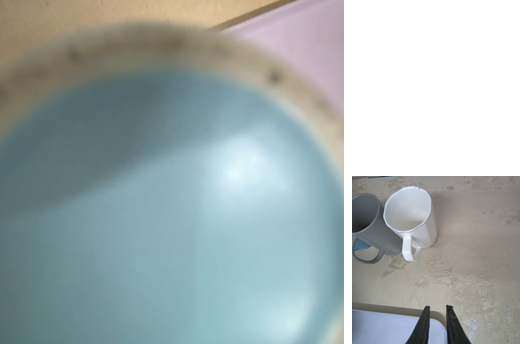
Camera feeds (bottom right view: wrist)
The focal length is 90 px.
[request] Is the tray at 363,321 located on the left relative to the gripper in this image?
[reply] Yep.
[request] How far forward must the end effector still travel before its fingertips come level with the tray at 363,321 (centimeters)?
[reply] 8.0 centimeters.
